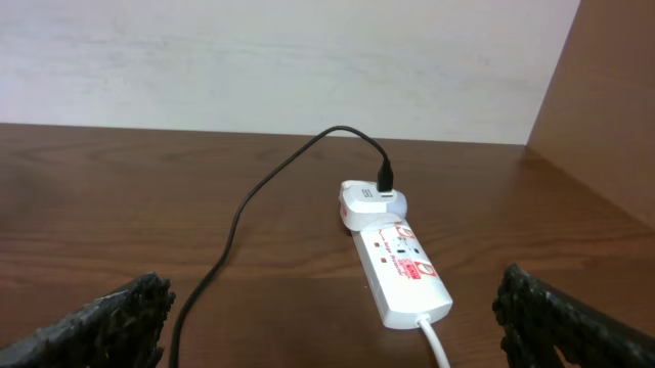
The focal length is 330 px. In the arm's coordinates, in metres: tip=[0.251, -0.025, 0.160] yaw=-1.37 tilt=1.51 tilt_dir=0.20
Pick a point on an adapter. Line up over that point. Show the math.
Adapter: pixel (374, 204)
Spot straight below the gripper: below the picture
Gap right in the picture ≈ 0.058 m
Gap up in the picture ≈ 0.229 m
Picture right, in the arm's axes = (cos(yaw), sin(yaw)) = (cos(-1.37), sin(-1.37)) = (0.199, -0.980)
Picture up, in the arm's axes = (-sin(yaw), cos(yaw)) = (0.980, 0.199)
Move = gap right * picture right + gap up * picture up = 0.058 * (0.199, -0.980) + 0.229 * (0.980, 0.199) = (0.236, -0.011) m
Target = tip + move = (0.251, -0.025) + (0.236, -0.011) = (0.487, -0.036) m
Distance to move = sqrt(0.236^2 + (-0.011)^2) = 0.236 m
Lined up to begin with (within 0.02 m)? 0.236 >= 0.02, so no
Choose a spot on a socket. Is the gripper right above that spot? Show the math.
Socket: pixel (398, 271)
Spot straight below the gripper: below the picture
Gap right in the picture ≈ 0.077 m
Gap up in the picture ≈ 0.162 m
Picture right, in the arm's axes = (cos(yaw), sin(yaw)) = (cos(-1.37), sin(-1.37)) = (0.199, -0.980)
Picture up, in the arm's axes = (-sin(yaw), cos(yaw)) = (0.980, 0.199)
Move = gap right * picture right + gap up * picture up = 0.077 * (0.199, -0.980) + 0.162 * (0.980, 0.199) = (0.174, -0.043) m
Target = tip + move = (0.251, -0.025) + (0.174, -0.043) = (0.425, -0.068) m
Distance to move = sqrt(0.174^2 + (-0.043)^2) = 0.179 m
Lined up (within 0.02 m)? 0.179 >= 0.02, so no
